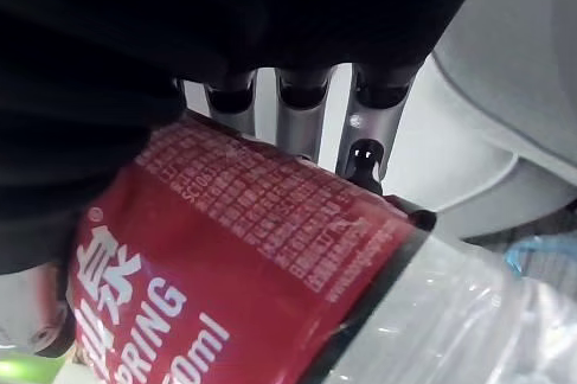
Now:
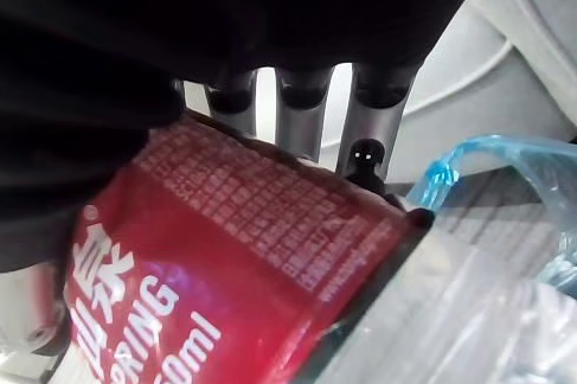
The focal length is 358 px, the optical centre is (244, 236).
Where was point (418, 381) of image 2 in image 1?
moved
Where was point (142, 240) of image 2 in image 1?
moved
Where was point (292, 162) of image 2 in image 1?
on the gripper
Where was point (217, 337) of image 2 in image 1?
moved
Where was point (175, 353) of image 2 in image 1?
moved
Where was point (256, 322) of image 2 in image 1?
moved
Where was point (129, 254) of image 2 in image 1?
moved
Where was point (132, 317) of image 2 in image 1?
moved
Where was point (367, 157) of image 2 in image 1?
on the gripper
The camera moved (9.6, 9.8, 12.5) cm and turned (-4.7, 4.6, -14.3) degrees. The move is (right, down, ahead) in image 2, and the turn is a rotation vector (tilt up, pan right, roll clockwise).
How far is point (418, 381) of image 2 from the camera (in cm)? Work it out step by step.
In image 1: it moved, so can't triangulate
Depth ≈ 5.9 cm
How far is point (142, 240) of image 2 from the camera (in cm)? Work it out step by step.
In image 1: it moved, so can't triangulate
Depth ≈ 7.3 cm
